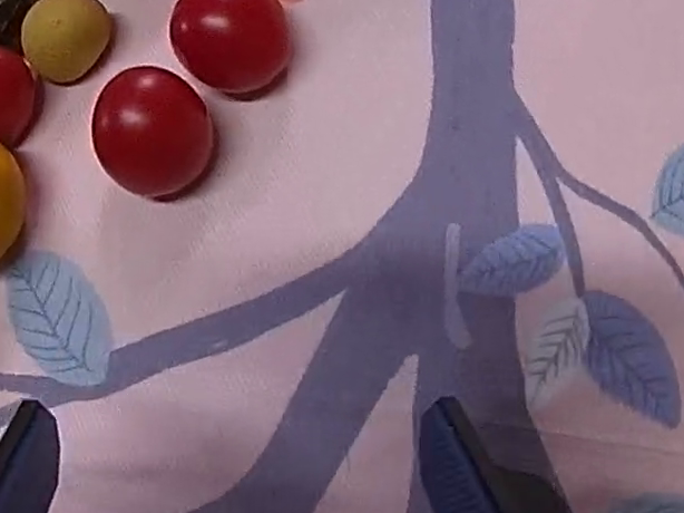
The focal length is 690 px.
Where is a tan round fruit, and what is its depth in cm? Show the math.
Location: (69, 30)
Opposite edges: (33, 66), (98, 1)
Apparent span = sqrt((98 - 33)**2 + (66 - 1)**2) = 92 px
Physical span ~ 2.7 cm
Distance = focal length * physical span / apparent span = 690 * 2.7 / 92 = 20.3 cm
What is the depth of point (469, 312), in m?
0.15
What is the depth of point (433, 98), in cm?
17.2
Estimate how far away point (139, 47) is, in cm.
20.0
